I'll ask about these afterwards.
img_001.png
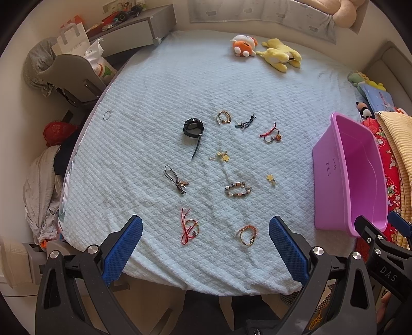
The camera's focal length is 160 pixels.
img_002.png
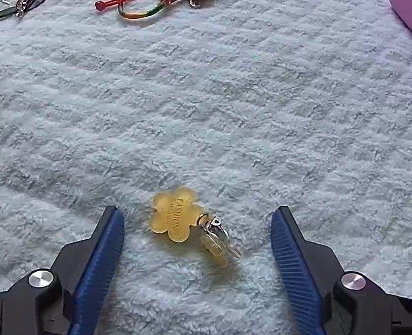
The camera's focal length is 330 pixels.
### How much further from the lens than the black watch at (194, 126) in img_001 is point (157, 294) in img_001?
0.298 m

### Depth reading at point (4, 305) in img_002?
0.065 m

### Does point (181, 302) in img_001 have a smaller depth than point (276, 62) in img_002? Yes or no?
no

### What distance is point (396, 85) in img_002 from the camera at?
0.163 m

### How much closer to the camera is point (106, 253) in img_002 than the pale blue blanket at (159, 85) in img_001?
0.524 m

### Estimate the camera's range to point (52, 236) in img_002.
0.118 m

